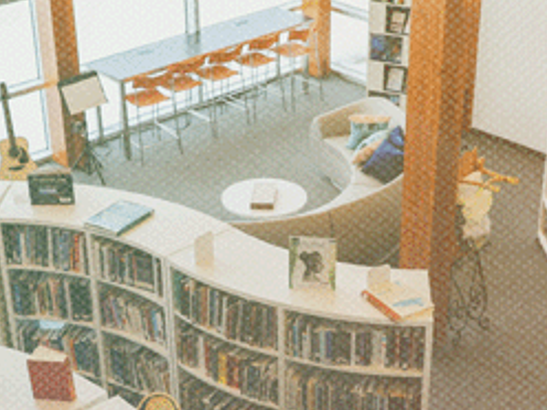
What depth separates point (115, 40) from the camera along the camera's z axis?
14383mm

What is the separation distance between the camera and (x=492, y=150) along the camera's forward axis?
1332 cm

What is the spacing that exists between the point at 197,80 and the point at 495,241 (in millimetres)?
4611

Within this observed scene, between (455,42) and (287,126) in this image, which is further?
(287,126)

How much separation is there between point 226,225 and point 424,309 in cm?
179

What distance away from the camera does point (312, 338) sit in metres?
7.43

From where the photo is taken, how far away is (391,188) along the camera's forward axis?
10.4m

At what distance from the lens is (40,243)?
8.43 metres

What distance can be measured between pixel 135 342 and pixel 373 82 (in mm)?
7035

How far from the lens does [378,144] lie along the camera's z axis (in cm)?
1131

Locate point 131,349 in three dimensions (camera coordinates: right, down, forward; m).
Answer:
(-1.12, 1.13, 8.47)

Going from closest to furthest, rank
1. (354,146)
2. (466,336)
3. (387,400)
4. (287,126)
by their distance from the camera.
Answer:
(387,400) → (466,336) → (354,146) → (287,126)

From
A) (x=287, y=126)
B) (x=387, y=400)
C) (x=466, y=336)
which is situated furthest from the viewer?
(x=287, y=126)

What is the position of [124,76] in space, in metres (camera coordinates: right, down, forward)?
(-1.77, -1.52, 13.13)

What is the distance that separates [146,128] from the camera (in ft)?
47.0

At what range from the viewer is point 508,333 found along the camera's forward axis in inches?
387

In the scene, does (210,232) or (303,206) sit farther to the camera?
(303,206)

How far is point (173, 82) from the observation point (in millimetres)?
13631

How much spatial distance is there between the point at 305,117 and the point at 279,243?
5130 millimetres

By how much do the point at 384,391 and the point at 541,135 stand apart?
6.38m

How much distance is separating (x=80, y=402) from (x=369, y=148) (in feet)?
19.4

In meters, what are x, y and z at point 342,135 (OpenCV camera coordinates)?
(0.80, -0.79, 12.84)

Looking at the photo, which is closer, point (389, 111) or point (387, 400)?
point (387, 400)
